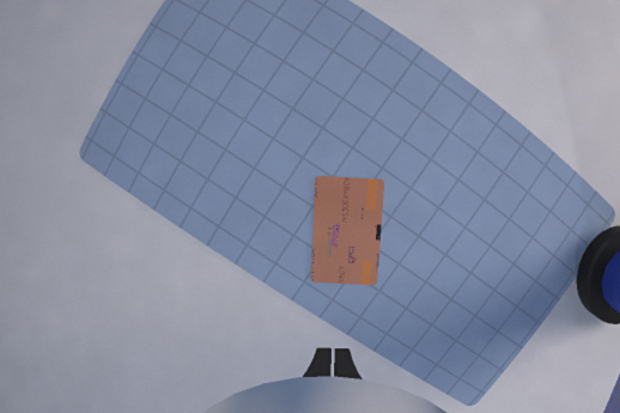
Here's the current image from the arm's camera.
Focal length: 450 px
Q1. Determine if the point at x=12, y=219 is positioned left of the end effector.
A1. yes

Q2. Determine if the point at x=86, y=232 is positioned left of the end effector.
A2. yes

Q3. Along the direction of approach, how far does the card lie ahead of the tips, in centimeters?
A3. Looks like 20.9 centimetres.

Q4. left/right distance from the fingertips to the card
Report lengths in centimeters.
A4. Maybe 0.7 centimetres to the right.

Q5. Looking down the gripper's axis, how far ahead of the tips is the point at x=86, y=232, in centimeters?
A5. 21.0 centimetres or so.

